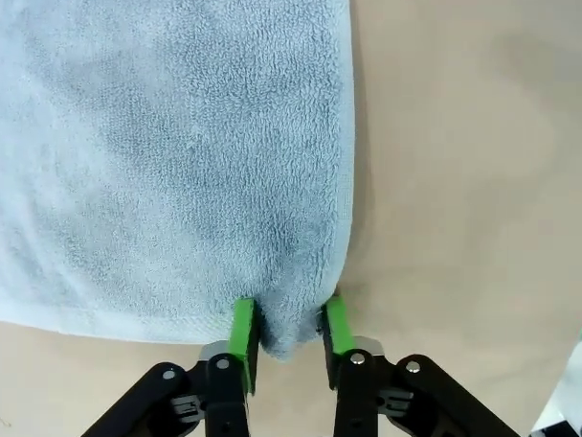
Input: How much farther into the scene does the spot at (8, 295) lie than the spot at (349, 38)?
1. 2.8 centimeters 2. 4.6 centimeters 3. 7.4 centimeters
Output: 2.
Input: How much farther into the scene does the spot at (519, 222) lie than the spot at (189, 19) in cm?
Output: 2.1 centimeters
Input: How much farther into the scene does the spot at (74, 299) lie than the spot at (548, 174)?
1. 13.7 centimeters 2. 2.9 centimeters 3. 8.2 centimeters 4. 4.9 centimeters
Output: 2.
